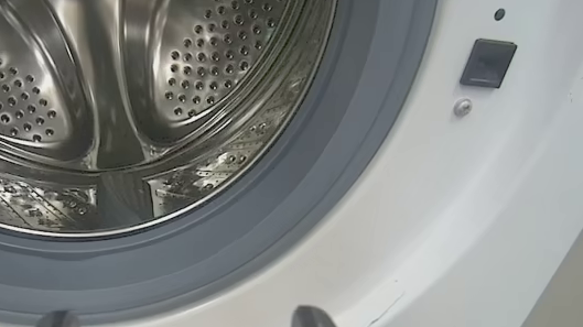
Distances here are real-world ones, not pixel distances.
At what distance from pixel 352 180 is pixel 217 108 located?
0.383m

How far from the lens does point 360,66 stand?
292mm

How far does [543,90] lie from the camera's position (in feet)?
1.039

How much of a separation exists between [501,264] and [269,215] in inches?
6.00

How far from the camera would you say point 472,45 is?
0.304m

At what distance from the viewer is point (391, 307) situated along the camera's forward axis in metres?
0.351

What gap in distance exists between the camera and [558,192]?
34.1 centimetres

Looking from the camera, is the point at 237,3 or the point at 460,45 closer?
the point at 460,45

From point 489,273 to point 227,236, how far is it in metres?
0.167

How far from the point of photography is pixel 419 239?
1.134 ft

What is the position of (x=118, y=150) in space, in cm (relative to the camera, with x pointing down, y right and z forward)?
(-1.8, -20.8, 64.8)

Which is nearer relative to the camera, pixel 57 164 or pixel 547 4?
pixel 547 4

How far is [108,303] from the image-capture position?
305 millimetres

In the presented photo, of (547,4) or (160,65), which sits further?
(160,65)

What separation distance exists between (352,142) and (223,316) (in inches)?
5.32

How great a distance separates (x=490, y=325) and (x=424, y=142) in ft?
0.502

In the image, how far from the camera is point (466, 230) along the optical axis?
34.0 cm

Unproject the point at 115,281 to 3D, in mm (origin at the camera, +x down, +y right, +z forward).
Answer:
(70, -105, 308)

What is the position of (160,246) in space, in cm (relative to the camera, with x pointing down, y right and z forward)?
(5.3, -8.3, 34.1)

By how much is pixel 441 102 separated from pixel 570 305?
91.7 cm

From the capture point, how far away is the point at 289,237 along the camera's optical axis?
32.1 cm
